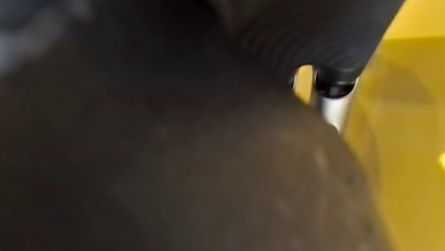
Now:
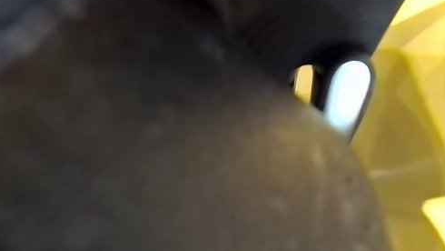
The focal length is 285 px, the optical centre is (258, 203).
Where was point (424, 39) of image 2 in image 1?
out of view
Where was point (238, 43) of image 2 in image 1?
on the gripper
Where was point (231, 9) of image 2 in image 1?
on the gripper
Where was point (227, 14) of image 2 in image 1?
on the gripper
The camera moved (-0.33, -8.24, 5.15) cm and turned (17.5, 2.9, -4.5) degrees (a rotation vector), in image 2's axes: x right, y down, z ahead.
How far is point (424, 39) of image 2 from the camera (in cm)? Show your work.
Same point in image 1: out of view, so can't triangulate
Depth ≈ 11.8 cm
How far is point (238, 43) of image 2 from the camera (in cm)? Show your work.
Same point in image 1: it moves with the camera, so can't triangulate
Depth ≈ 6.0 cm
